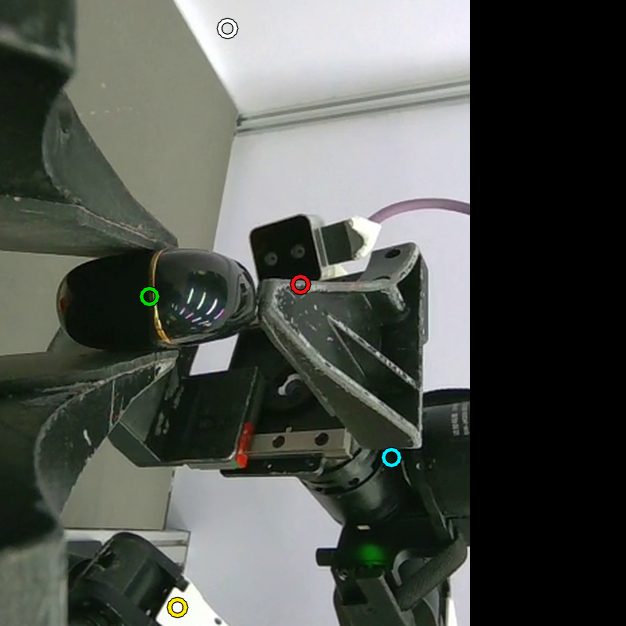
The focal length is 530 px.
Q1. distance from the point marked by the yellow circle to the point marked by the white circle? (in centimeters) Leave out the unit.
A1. 78.8

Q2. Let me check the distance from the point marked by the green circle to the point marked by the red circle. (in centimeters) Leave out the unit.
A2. 6.6

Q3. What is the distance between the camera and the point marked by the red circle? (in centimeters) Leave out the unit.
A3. 16.6

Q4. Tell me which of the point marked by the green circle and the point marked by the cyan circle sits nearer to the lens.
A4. point marked by the green circle

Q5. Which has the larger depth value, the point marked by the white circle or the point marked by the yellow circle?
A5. point marked by the white circle

